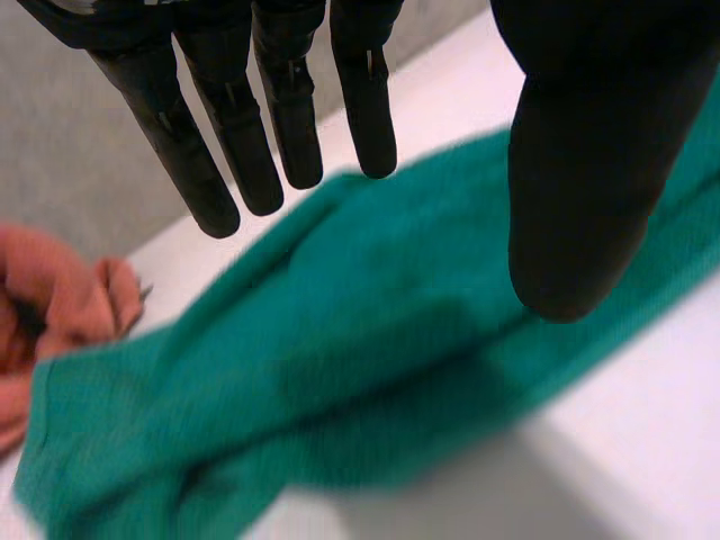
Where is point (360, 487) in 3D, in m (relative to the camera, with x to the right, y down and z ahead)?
(0.000, 0.094, 0.194)

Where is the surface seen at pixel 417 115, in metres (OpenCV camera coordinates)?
(0.066, -0.184, 0.511)

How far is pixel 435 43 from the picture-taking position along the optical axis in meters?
0.751

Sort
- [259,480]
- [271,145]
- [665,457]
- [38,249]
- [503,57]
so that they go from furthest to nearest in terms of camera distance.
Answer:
1. [271,145]
2. [503,57]
3. [38,249]
4. [259,480]
5. [665,457]

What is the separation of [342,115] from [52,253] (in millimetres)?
450

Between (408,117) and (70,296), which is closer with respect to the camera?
(70,296)

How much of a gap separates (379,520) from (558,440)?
0.263 feet

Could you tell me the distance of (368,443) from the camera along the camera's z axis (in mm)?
206

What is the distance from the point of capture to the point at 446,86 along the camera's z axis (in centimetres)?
54.3

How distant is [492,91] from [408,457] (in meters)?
0.389

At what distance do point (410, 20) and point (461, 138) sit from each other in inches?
16.95

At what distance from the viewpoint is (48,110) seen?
583 millimetres

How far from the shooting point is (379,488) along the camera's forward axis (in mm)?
190

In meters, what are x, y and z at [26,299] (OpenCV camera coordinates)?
(-0.315, 0.025, 0.412)

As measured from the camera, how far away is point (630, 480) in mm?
162

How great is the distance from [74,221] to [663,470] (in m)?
0.734

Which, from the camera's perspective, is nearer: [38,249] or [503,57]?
[38,249]

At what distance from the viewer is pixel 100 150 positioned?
62.2 cm

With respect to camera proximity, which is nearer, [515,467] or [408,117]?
[515,467]

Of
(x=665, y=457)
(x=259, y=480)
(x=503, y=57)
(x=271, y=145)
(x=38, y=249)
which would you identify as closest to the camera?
(x=665, y=457)

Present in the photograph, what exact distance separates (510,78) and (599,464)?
0.406 metres

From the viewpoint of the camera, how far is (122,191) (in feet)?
2.144

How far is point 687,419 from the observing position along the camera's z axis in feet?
0.559
